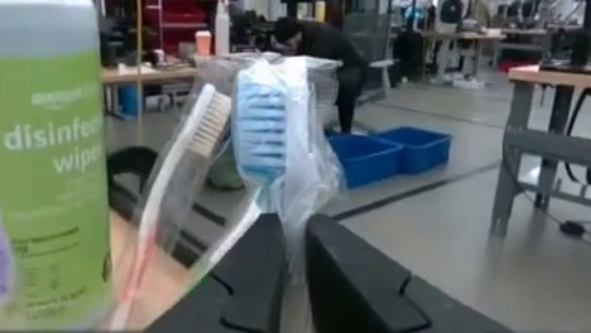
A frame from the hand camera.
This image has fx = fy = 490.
What's the camera's distance to the point at (401, 6)?
approximately 5.45 m
Distance of the point at (489, 218) from the lens?
approximately 2.73 m
Estimate the true distance between the point at (461, 195) and the point at (489, 218).
approximately 0.33 m
Between the point at (482, 218) and the point at (473, 183), which is nearer the lens?
the point at (482, 218)
